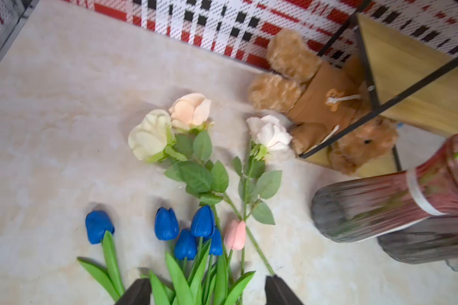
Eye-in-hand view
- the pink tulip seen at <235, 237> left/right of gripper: Right.
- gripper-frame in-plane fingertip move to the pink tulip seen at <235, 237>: Right 43 mm; down 136 mm.
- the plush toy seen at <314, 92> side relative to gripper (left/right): Right.
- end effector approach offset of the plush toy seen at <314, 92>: 348 mm.
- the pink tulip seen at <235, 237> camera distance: 313 mm.
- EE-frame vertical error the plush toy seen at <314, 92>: Up 38 mm.
